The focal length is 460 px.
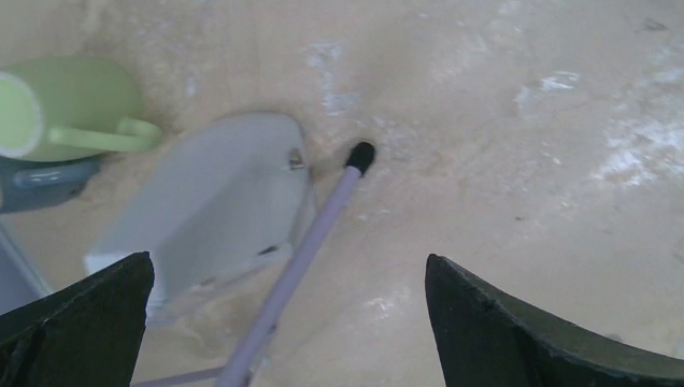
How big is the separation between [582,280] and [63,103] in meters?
0.406

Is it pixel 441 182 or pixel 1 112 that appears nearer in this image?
pixel 1 112

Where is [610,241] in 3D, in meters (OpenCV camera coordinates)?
(0.204, 0.036, 0.363)

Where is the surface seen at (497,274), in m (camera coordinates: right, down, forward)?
(0.125, 0.065, 0.381)

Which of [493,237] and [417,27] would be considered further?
[493,237]

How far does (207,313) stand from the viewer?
16.87 inches

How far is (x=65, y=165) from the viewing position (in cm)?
35.3

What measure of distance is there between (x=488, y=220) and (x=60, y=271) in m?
0.403

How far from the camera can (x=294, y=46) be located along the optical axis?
356 millimetres

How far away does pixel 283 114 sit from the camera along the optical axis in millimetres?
366

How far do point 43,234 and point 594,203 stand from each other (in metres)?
0.487

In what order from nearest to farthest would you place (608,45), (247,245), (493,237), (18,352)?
(18,352) < (247,245) < (608,45) < (493,237)

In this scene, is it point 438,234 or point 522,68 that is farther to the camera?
point 438,234

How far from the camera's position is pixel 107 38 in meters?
0.374

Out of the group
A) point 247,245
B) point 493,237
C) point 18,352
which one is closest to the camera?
point 18,352

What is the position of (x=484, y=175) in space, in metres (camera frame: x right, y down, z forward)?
(0.109, -0.014, 0.363)

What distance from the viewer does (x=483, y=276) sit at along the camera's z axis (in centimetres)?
38.3

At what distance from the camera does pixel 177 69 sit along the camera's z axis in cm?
37.3

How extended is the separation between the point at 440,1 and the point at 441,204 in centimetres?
15.2

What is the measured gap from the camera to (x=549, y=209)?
1.190ft

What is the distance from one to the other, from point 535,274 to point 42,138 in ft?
1.238

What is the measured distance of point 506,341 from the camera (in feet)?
0.296

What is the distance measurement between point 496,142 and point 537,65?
0.201 feet
